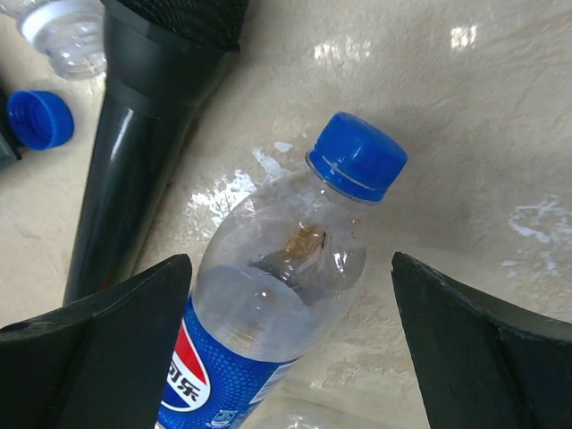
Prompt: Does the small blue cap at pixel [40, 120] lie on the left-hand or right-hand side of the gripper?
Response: left

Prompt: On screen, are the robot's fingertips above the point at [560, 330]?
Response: yes

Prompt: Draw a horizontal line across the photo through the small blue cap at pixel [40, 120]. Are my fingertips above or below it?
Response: below

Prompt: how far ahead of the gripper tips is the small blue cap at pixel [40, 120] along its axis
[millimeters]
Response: around 82 mm

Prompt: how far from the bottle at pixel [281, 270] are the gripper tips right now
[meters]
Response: around 0.021 m

